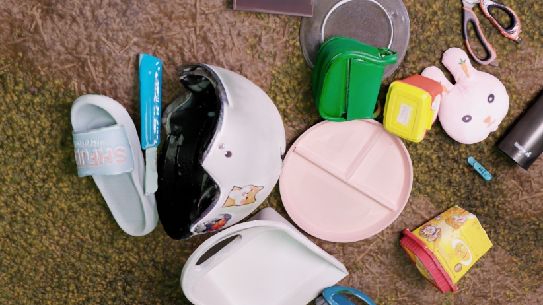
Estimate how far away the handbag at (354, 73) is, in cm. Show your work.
Opposite edges: (315, 59), (397, 59)
Real size parallel to the image plane ≈ 12.7 cm
Apparent size = 397 − 315 = 82 px
Focal length ≈ 610 px
Distance from the camera = focal length × real size ÷ apparent size = 610 × 12.7 ÷ 82 = 94.5 cm
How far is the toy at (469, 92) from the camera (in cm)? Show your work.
Opposite edges: (426, 67), (486, 137)
Real size parallel to the image plane ≈ 15.4 cm
Apparent size = √((486 − 426)² + (137 − 67)²) = 92 px
Distance from the camera = focal length × real size ÷ apparent size = 610 × 15.4 ÷ 92 = 102.1 cm
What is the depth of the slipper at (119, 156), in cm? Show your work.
Opposite edges: (92, 94), (129, 234)
Real size parallel to the image plane ≈ 22.2 cm
Apparent size = √((129 − 92)² + (234 − 94)²) = 145 px
Distance from the camera = focal length × real size ÷ apparent size = 610 × 22.2 ÷ 145 = 93.4 cm
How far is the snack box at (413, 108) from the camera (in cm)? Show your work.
Opposite edges: (419, 74), (401, 138)
Real size parallel to the image plane ≈ 10.6 cm
Apparent size = √((419 − 401)² + (138 − 74)²) = 66 px
Distance from the camera = focal length × real size ÷ apparent size = 610 × 10.6 ÷ 66 = 98.0 cm
